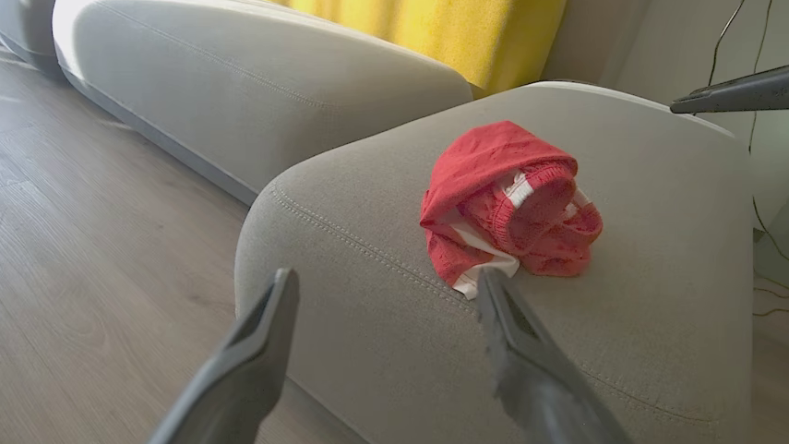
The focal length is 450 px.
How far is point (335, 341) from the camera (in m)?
0.484
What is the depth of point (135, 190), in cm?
104.2
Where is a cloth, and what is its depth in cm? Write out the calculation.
Location: (507, 216)
Edges: (421, 224), (578, 189)
Span in pixels = sqrt((578 - 421)^2 + (224 - 189)^2) = 161 px
True span ≈ 13.9 cm
Depth = focal length * true span / span in pixels = 450 * 13.9 / 161 = 38.9 cm
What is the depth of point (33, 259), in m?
0.807
